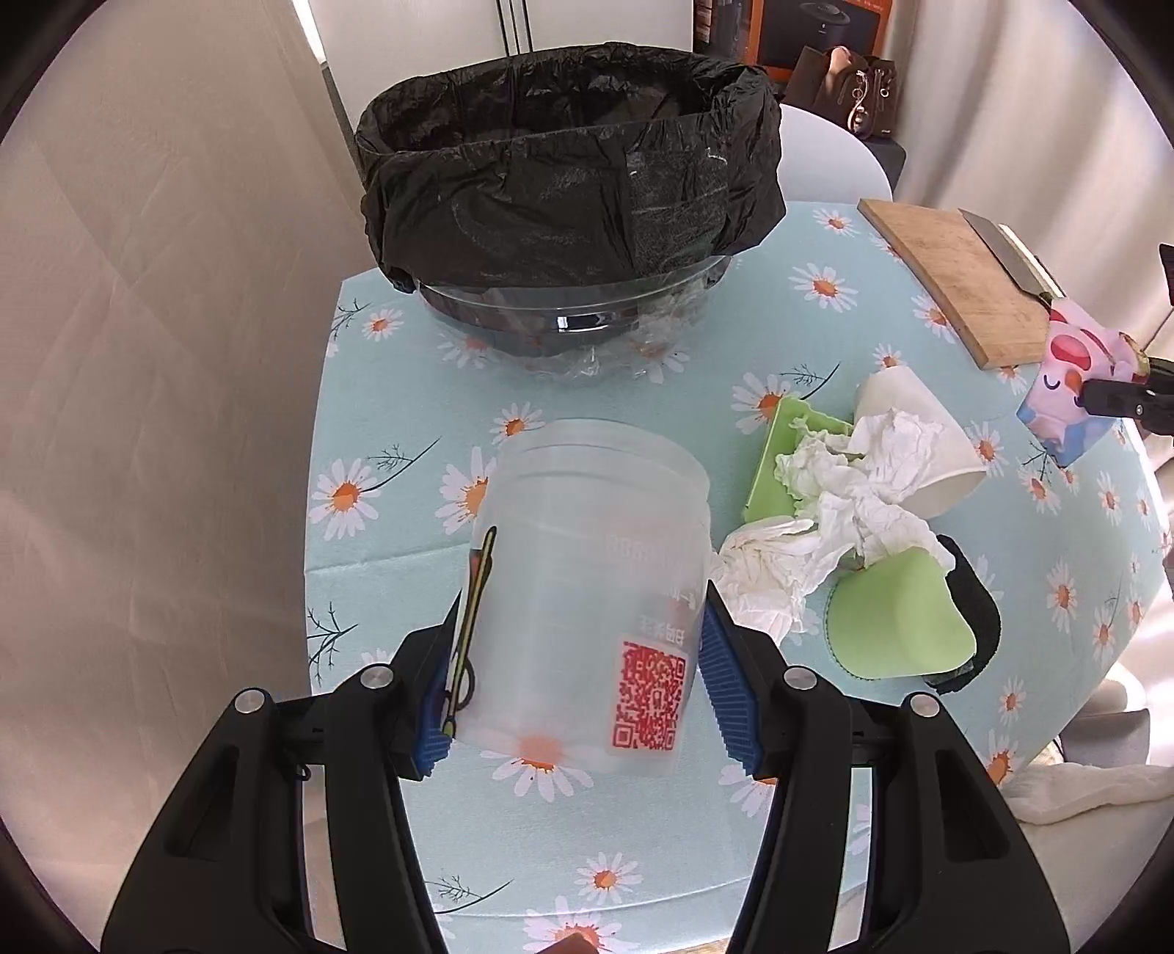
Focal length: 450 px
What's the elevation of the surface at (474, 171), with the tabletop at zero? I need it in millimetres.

176 mm

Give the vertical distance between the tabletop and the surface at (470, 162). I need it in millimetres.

180 mm

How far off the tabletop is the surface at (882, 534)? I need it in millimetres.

56 mm

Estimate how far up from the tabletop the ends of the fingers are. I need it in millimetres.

122 mm

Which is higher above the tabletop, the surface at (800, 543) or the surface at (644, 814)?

The surface at (800, 543)

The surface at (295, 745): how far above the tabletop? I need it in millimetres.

186 mm

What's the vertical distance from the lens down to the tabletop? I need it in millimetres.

255 mm

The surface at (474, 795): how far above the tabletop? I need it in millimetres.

0 mm

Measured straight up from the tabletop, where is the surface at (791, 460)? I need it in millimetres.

30 mm

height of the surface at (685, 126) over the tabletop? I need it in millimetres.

186 mm

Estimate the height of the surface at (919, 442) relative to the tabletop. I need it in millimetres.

76 mm

